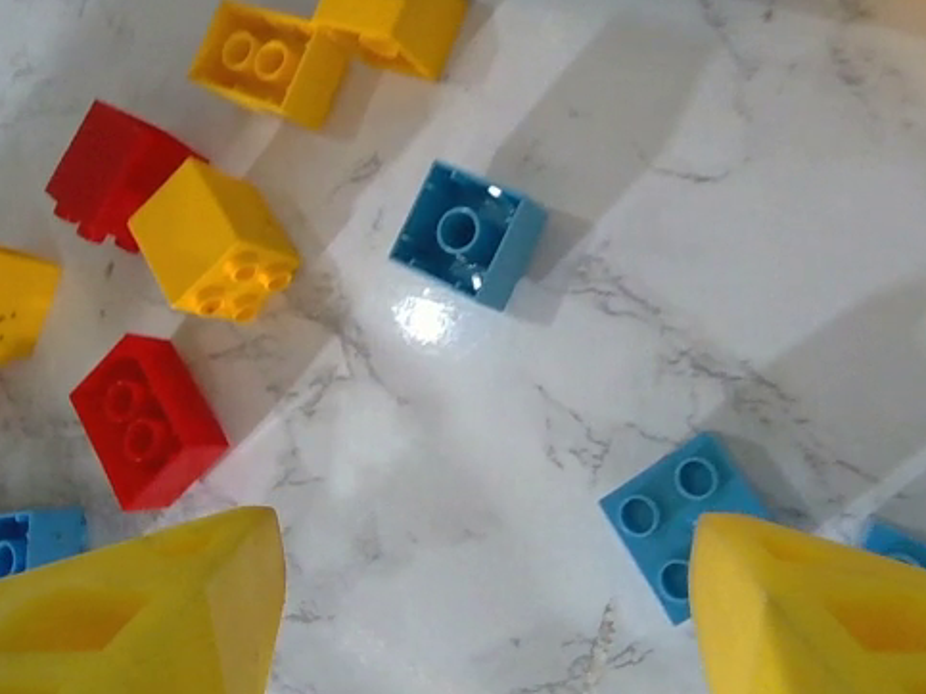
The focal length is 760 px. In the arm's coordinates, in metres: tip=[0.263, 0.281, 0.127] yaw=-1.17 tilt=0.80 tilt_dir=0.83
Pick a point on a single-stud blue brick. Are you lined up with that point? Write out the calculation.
Single-stud blue brick: pixel (468, 236)
Going straight down, the gripper lands at: (644, 516)
Error right in the image ≈ -0.048 m
Error up in the image ≈ 0.075 m
Image right, in the arm's axes = (cos(yaw), sin(yaw)) = (cos(-1.17), sin(-1.17)) = (0.390, -0.921)
Image up, in the arm's axes = (-sin(yaw), cos(yaw)) = (0.921, 0.390)
Move = error right × image right + error up × image up = -0.048 × (0.390, -0.921) + 0.075 × (0.921, 0.390) = (0.050, 0.073) m
Goal = tip + move = (0.263, 0.281) + (0.050, 0.073) = (0.313, 0.354) m
Length of the move = √(0.050² + 0.073²) = 0.088 m
Lined up (within 0.02 m)? 0.088 ≥ 0.02, so no
